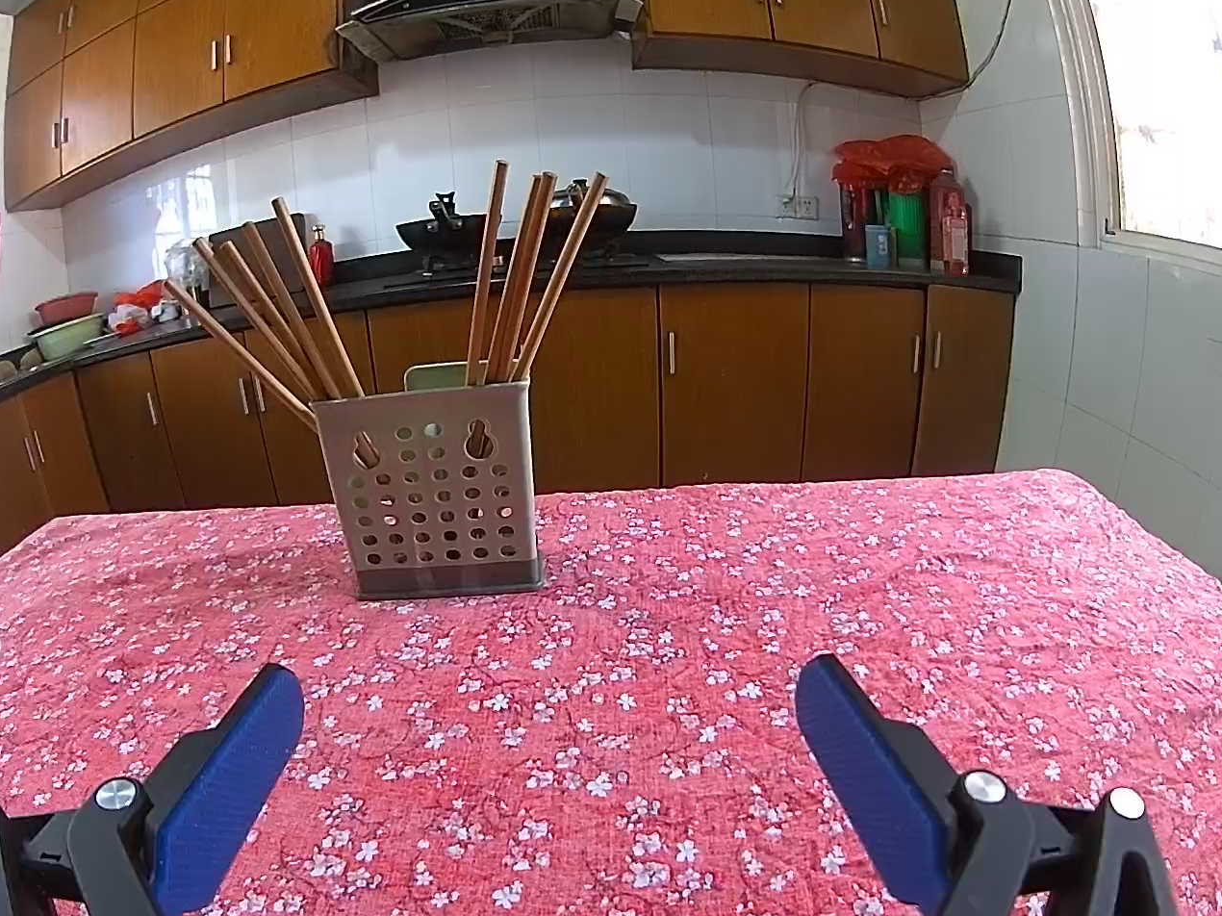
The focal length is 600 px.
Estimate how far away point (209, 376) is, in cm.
151.2
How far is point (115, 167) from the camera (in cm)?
156.4
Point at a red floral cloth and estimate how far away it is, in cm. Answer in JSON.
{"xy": [554, 861], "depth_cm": 20.4}
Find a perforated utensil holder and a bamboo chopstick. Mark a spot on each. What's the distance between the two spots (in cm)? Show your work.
Perforated utensil holder: pixel (443, 518), depth: about 36.9 cm
Bamboo chopstick: pixel (522, 366), depth: about 32.8 cm
Gap in the image plane: about 10.1 cm
Depth gap = 36.9 - 32.8 = 4.1 cm
Total distance = sqrt(gap in the image plane^2 + depth gap^2) = sqrt(10.1^2 + 4.1^2) = 10.9 cm
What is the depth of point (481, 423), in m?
0.34
